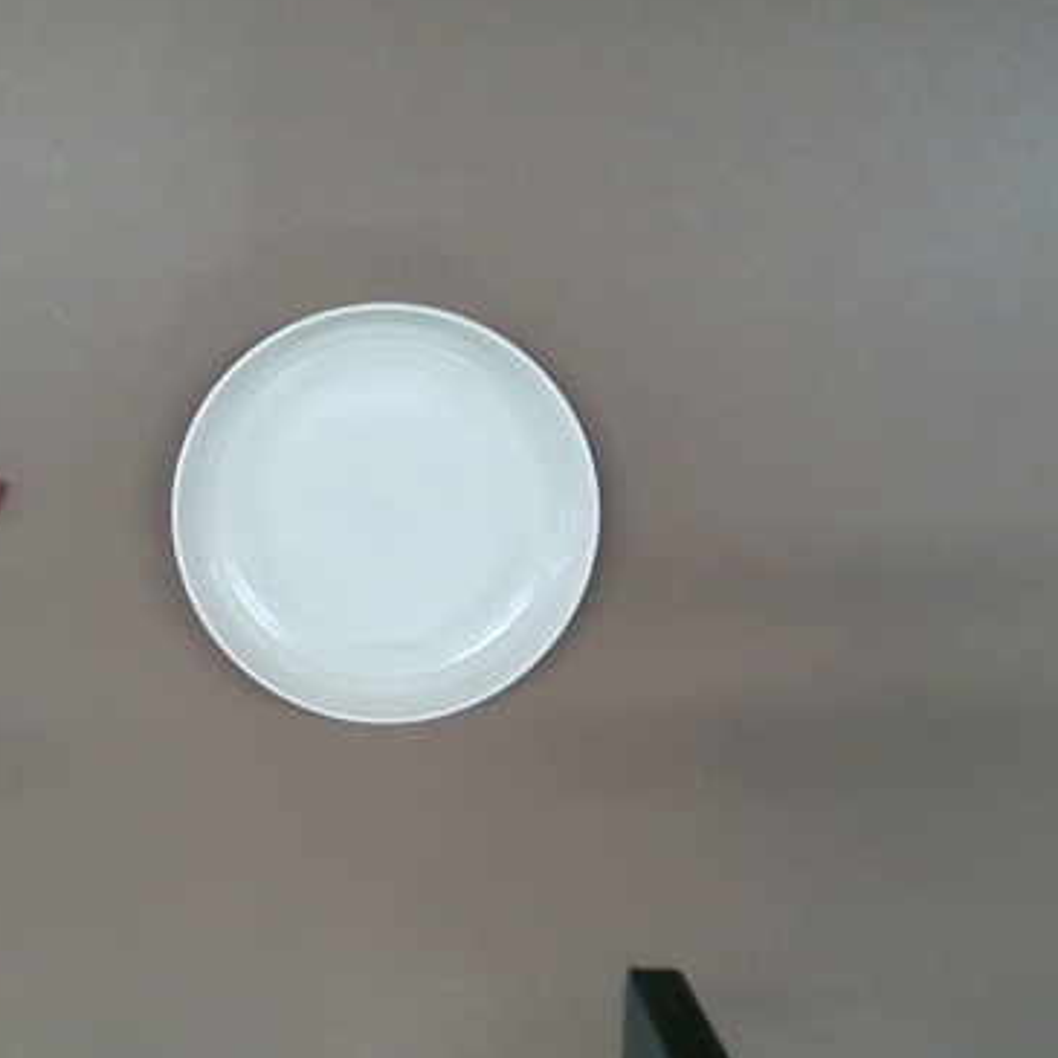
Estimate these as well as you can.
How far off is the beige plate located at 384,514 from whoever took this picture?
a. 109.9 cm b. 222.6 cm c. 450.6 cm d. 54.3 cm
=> d
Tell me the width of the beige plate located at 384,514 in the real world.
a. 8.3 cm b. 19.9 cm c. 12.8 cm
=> b
